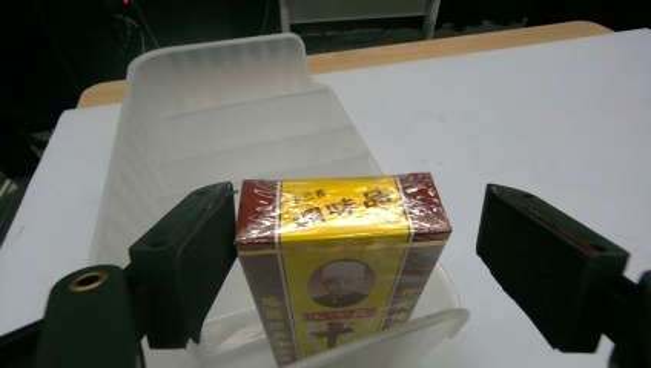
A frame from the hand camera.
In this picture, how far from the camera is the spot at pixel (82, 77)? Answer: 55.5 inches
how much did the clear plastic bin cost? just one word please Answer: unknown
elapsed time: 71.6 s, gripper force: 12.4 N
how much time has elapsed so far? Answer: 71.6 s have elapsed so far.
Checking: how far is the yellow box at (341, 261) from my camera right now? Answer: 4.2 inches
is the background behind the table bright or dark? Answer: the area behind the table is mostly dark.
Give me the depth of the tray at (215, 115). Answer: 9.5 inches
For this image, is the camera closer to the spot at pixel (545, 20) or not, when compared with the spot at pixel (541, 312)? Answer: no
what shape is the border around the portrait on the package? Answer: the portrait sits inside a round border.
